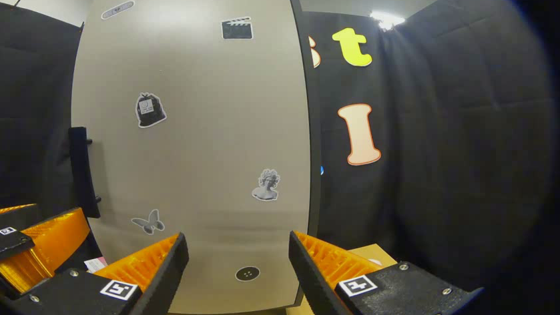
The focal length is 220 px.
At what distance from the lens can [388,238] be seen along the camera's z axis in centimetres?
90.3

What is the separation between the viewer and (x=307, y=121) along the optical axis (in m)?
0.29

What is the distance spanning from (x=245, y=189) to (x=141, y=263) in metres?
0.19

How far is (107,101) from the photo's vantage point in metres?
0.21

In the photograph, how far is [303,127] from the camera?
290 millimetres

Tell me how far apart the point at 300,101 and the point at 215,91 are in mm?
117

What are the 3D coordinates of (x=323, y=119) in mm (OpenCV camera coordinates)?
(187, -175, 878)

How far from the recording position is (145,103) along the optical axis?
223 mm

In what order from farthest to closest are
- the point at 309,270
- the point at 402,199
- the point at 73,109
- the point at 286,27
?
the point at 402,199
the point at 286,27
the point at 73,109
the point at 309,270

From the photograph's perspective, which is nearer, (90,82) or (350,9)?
(90,82)

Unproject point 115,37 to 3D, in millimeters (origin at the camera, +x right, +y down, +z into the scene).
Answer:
(-229, -197, 193)

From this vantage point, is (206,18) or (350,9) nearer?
(206,18)

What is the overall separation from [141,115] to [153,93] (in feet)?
0.12

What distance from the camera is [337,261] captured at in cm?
10.9

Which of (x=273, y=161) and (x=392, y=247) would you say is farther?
(x=392, y=247)

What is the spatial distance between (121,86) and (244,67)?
0.562 ft

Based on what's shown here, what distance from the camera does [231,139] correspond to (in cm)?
26.2

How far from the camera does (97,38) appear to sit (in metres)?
0.18

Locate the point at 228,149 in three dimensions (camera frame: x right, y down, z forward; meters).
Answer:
(-0.064, -0.011, 0.262)

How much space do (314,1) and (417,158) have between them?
1.11m

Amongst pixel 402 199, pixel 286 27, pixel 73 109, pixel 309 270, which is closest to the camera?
pixel 309 270

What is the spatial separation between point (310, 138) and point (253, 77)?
12.2 centimetres

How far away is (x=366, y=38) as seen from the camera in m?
0.94
